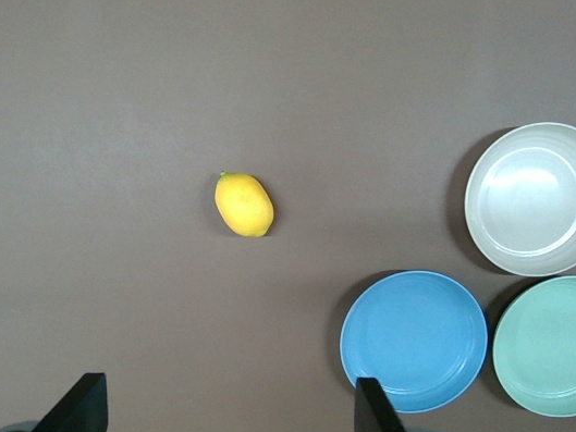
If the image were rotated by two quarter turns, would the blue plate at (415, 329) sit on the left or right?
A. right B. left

B

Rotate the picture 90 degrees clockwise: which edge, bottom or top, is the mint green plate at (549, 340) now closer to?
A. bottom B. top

A

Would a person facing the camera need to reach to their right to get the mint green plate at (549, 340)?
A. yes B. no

B

